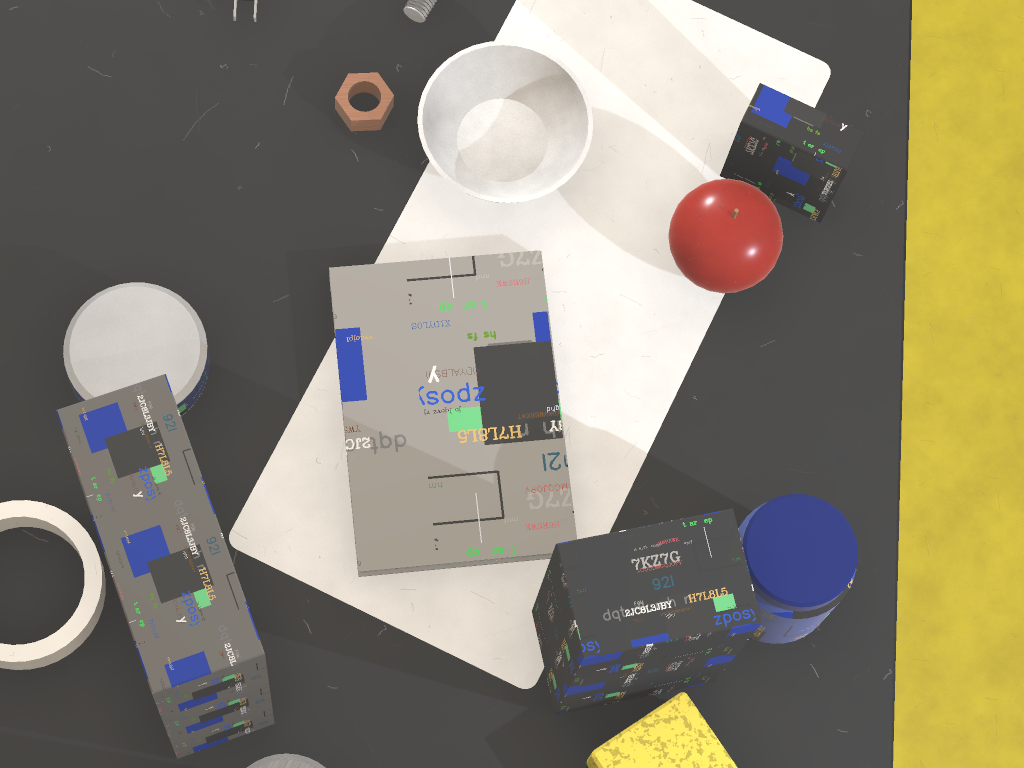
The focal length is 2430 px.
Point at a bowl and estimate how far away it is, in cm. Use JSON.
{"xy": [505, 121], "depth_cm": 153.6}
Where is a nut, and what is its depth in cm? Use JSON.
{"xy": [366, 86], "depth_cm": 153.2}
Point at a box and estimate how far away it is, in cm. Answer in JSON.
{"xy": [170, 564], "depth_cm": 122.9}
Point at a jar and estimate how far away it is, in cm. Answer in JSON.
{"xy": [797, 564], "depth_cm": 136.7}
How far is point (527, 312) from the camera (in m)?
1.49
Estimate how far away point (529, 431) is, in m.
1.47
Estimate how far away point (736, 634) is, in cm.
129.9
